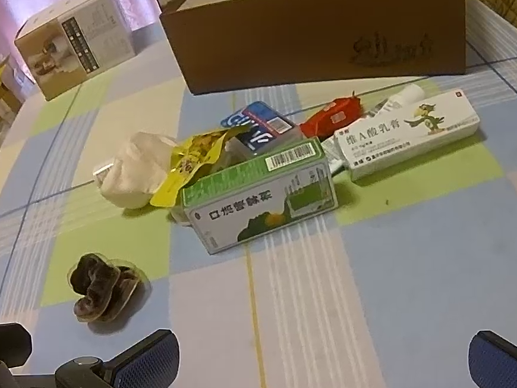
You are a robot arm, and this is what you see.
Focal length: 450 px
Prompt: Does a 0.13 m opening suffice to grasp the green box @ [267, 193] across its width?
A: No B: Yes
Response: B: Yes

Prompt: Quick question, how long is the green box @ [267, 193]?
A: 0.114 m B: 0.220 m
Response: A: 0.114 m

